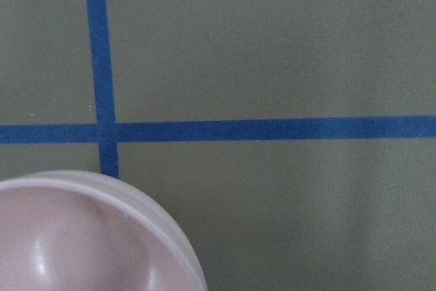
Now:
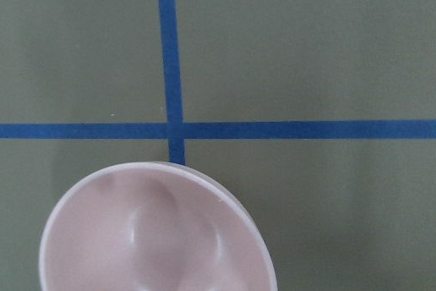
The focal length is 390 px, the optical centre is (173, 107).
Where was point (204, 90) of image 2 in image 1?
[139, 82]
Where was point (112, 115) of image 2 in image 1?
[30, 114]
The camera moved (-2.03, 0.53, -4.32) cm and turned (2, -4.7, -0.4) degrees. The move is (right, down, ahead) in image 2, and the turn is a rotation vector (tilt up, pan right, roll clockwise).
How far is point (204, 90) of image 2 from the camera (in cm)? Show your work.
Same point in image 1: (139, 82)
Lens distortion: small
Without the rotation = (139, 82) rotated by (-2, 4.7, 0.4) degrees = (171, 96)
Disparity in x = 171 − 204 = -33 px
Pixels from centre = 171 − 173 = -2 px
Depth = (focal length × move right − pixels from centre × move ahead) ÷ disparity = (390 × (-2.03) − (-2) × (-4.32)) ÷ (-33) = (-791.7 − 8.64) ÷ (-33) = -800.34 ÷ (-33) = 24.3 cm
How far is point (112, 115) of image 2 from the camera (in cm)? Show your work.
Same point in image 1: (30, 114)
Lens distortion: small
Without the rotation = (30, 114) rotated by (-2, 4.7, 0.4) degrees = (65, 126)
Disparity in x = 65 − 112 = -47 px
Pixels from centre = 65 − 173 = -108 px
Depth = (focal length × move right − pixels from centre × move ahead) ÷ disparity = (390 × (-2.03) − (-108) × (-4.32)) ÷ (-47) = (-791.7 − 466.56) ÷ (-47) = -1258.26 ÷ (-47) = 26.8 cm
